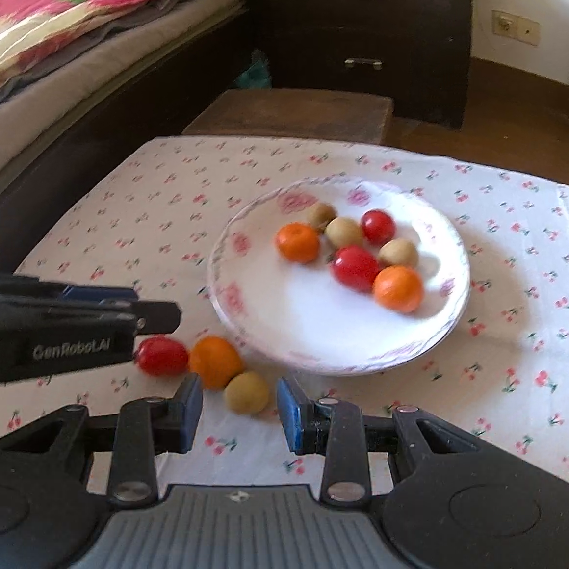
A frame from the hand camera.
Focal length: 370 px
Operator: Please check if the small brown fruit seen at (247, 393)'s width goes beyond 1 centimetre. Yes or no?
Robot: Yes.
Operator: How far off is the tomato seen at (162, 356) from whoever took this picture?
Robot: Roughly 23.4 centimetres.
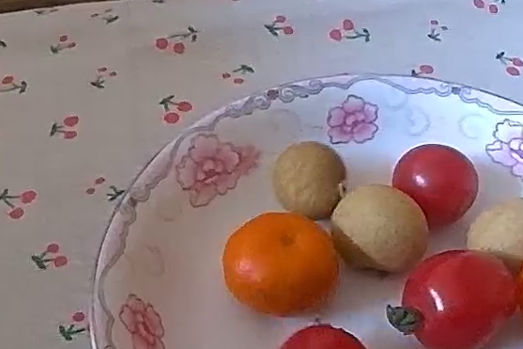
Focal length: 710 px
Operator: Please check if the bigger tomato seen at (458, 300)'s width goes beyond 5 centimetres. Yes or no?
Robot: No.
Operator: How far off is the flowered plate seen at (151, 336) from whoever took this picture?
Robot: Roughly 18.7 centimetres.
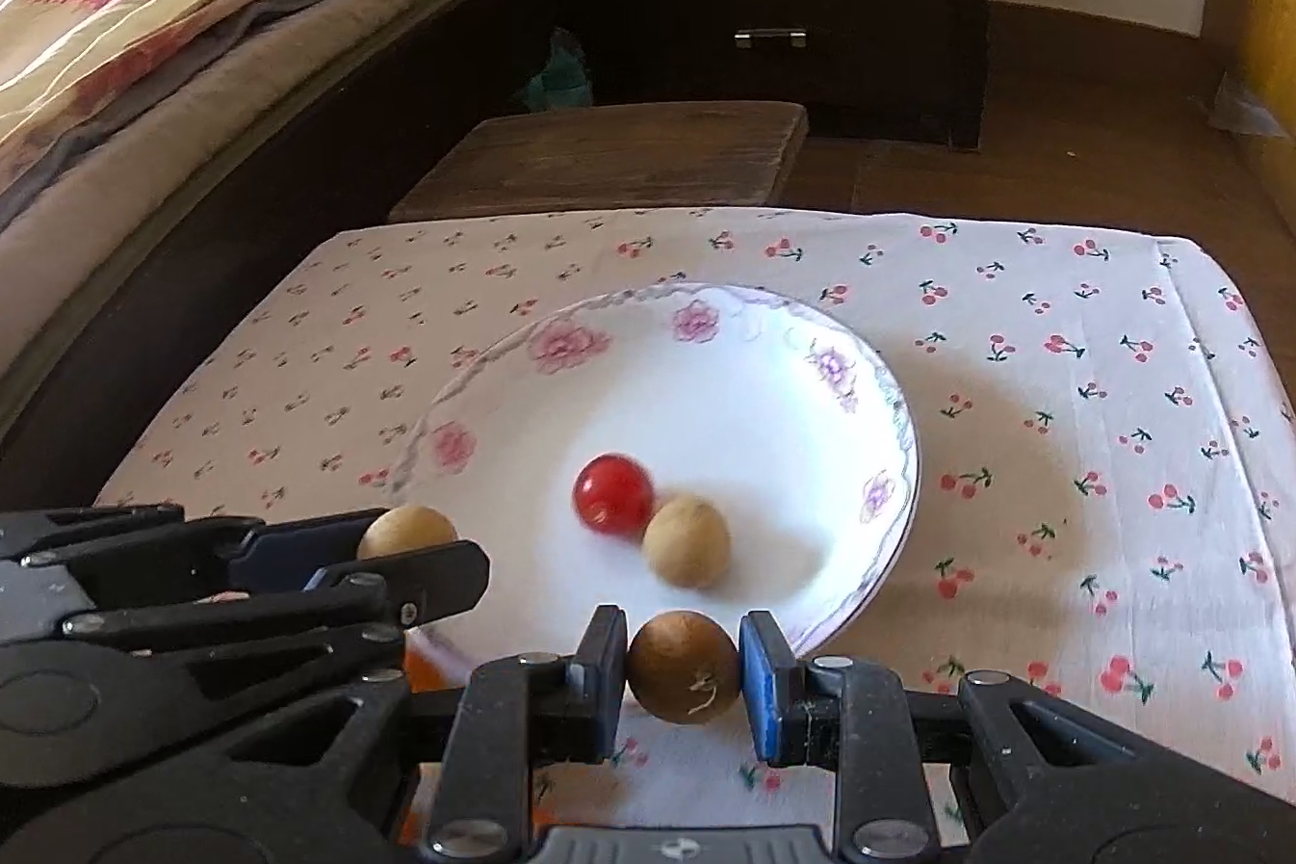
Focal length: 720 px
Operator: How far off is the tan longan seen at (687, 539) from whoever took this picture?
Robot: Roughly 21.5 centimetres.
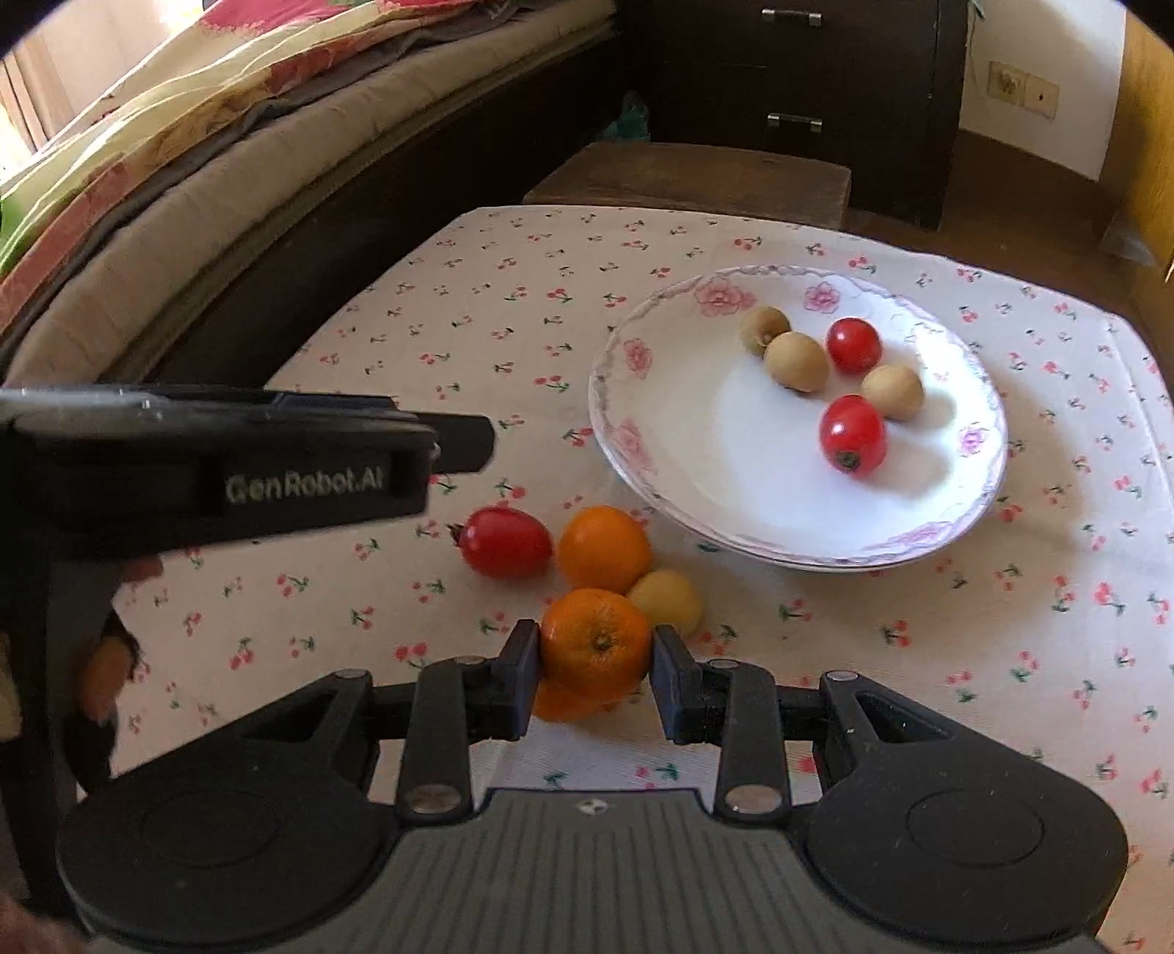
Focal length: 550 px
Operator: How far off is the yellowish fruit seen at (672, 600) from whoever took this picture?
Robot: Roughly 17.9 centimetres.
